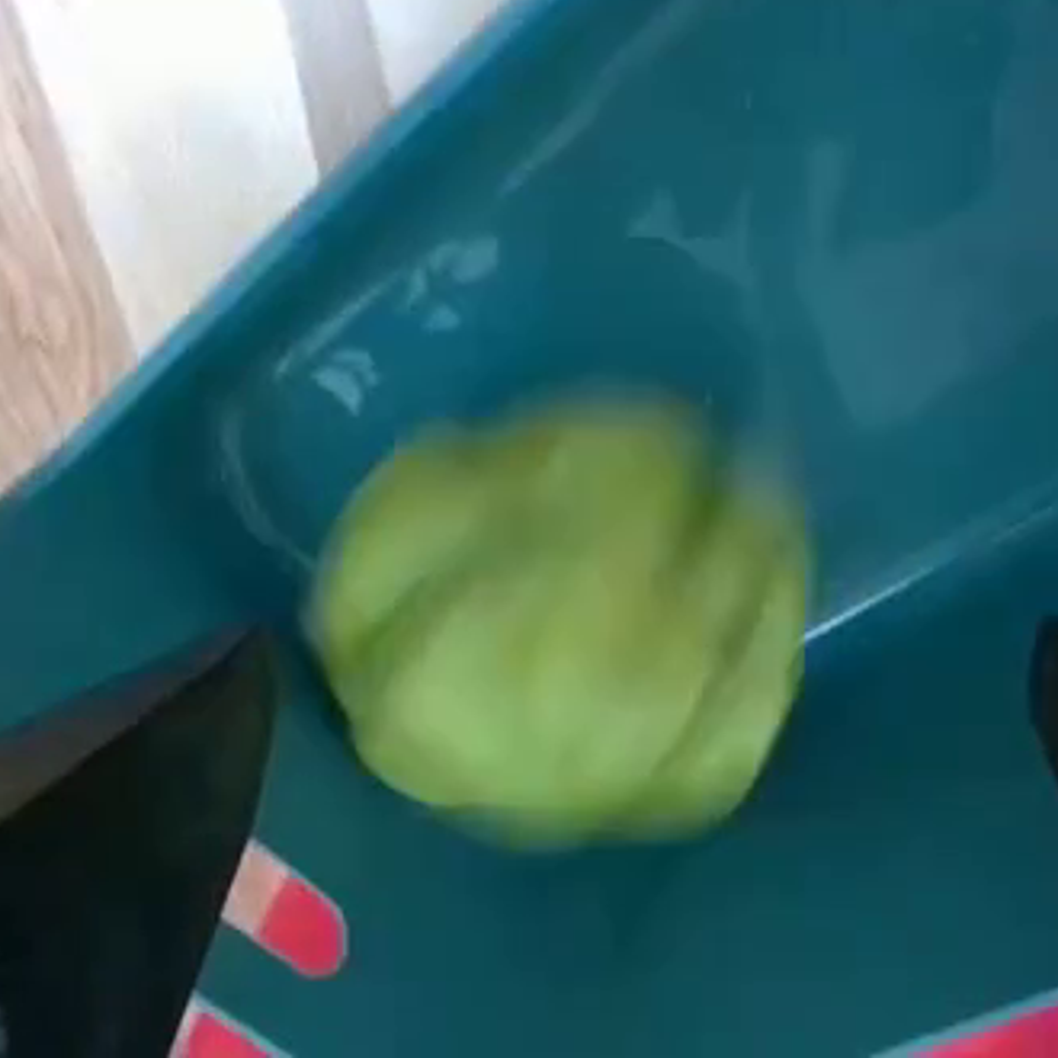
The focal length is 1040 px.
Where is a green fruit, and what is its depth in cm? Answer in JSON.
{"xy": [565, 604], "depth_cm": 13.8}
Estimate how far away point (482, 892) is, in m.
0.209
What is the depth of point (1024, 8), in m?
0.150
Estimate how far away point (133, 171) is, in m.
0.179
